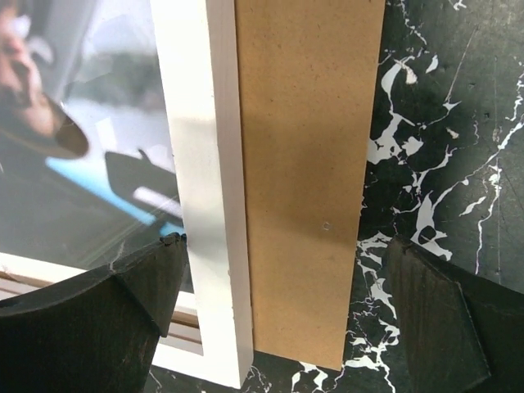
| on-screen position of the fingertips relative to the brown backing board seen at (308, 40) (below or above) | below |
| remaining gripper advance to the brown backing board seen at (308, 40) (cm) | 4.6 |
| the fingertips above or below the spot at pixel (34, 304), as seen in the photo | above |
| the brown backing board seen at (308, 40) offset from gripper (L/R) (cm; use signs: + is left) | -1.1 |
